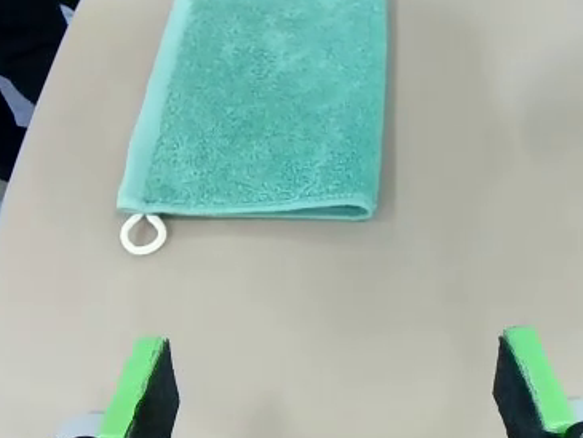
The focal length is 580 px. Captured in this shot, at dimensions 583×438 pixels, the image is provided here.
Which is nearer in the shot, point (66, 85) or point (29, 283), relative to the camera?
point (29, 283)

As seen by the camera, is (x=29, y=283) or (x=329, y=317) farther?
(x=29, y=283)

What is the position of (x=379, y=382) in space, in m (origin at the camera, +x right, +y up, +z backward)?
(0.049, -0.094, -0.321)

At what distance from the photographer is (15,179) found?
40.7 cm

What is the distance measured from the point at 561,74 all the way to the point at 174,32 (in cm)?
30.5

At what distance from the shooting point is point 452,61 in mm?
406

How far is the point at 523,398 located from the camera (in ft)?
0.36

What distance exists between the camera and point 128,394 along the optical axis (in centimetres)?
11.4

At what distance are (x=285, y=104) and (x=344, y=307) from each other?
151 mm

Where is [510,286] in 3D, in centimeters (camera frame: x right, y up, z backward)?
(13.2, -4.2, -33.3)

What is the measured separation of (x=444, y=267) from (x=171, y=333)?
17.1 centimetres

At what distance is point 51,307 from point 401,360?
0.743ft

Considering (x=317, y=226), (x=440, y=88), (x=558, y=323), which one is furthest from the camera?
(x=440, y=88)

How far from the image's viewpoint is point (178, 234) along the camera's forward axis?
37.3 centimetres

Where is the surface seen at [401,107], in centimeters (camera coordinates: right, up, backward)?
(7.6, 7.7, -39.4)

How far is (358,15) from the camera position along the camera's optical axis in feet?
1.42

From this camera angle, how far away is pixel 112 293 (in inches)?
14.22

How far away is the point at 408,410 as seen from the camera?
0.31m

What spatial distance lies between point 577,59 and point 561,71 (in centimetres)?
2.0

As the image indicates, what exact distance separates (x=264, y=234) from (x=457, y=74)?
0.18 metres

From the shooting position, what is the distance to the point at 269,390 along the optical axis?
0.33 metres

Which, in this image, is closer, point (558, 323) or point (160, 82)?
point (558, 323)

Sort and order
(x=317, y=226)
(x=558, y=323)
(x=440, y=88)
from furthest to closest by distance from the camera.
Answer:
(x=440, y=88) → (x=317, y=226) → (x=558, y=323)
